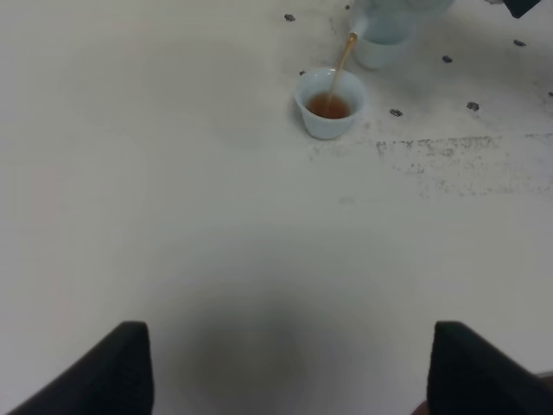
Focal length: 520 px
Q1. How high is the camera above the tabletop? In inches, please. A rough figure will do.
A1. 13 inches

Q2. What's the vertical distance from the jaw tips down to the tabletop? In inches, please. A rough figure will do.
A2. 8 inches

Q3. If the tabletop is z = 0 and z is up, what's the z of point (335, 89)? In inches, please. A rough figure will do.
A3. 1 inch

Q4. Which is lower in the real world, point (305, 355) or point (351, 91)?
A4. point (305, 355)

